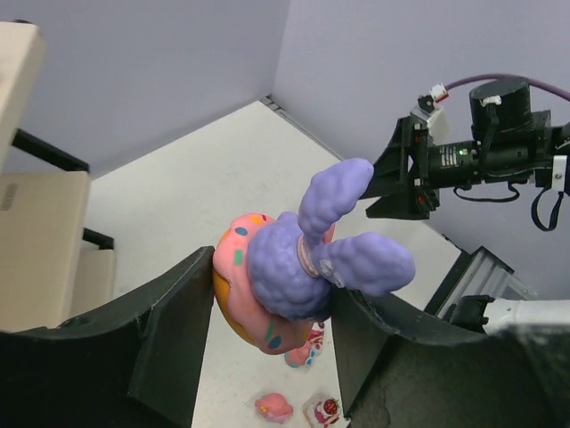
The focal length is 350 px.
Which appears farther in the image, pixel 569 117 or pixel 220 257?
pixel 569 117

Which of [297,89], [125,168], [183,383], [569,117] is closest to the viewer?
[183,383]

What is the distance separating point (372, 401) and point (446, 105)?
31.33 inches

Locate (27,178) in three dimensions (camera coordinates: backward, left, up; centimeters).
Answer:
(-46.6, 34.5, 5.3)

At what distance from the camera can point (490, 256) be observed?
0.858 meters

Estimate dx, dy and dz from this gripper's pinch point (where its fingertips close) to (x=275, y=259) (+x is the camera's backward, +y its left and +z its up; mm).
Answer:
(33, -2, 3)

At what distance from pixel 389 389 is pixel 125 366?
5.1 cm

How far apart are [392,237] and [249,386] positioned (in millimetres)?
473

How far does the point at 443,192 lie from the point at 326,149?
337mm

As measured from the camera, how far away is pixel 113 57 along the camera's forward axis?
2.130ft

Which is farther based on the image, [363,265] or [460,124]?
[460,124]

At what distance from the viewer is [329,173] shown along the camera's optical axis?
0.099 meters

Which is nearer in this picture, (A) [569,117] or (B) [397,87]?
(A) [569,117]

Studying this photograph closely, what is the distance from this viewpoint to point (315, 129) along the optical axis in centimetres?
104.5

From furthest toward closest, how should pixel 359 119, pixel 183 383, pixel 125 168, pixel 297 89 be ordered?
pixel 297 89 → pixel 359 119 → pixel 125 168 → pixel 183 383

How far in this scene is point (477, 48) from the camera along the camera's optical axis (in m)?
0.653

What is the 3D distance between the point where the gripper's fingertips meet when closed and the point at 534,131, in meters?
0.362

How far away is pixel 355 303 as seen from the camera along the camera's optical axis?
0.096 meters

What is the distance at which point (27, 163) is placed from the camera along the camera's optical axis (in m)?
0.675

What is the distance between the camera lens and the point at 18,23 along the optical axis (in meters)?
0.320

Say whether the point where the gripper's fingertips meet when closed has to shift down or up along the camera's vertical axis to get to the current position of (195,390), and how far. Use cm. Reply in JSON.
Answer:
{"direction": "down", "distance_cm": 4.2}

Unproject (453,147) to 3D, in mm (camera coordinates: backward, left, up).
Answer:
(-431, -212, 87)

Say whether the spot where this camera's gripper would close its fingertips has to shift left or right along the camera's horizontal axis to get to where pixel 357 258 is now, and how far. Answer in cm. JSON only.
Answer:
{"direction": "right", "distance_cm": 2.4}

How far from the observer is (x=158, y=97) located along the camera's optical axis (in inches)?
30.91

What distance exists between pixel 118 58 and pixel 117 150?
0.701ft

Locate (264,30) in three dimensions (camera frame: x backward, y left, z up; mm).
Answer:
(-893, 49, 480)

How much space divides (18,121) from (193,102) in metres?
0.628
